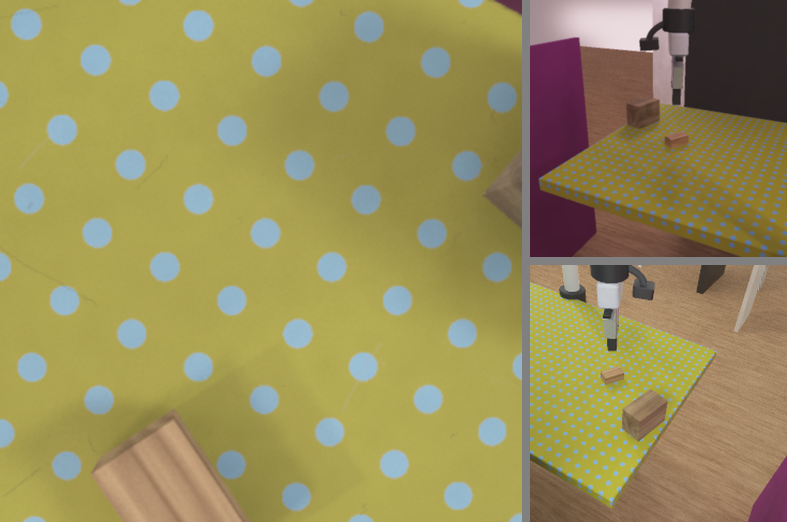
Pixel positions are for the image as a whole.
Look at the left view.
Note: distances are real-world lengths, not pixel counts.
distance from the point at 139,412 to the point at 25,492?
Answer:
4.4 cm
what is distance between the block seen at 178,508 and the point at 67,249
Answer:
8.7 cm
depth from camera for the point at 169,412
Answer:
22.1 cm
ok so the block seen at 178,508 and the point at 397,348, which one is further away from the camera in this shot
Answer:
the point at 397,348
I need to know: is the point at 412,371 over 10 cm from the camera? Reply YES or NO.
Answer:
YES
